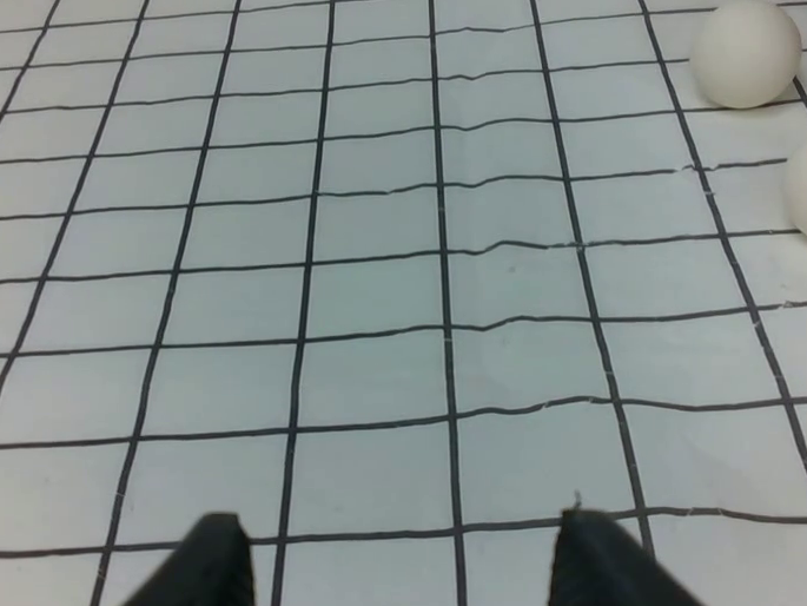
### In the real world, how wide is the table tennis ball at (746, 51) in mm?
The table tennis ball at (746, 51) has a width of 38mm.

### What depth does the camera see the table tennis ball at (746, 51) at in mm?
From the lens, the table tennis ball at (746, 51) is about 391mm away.

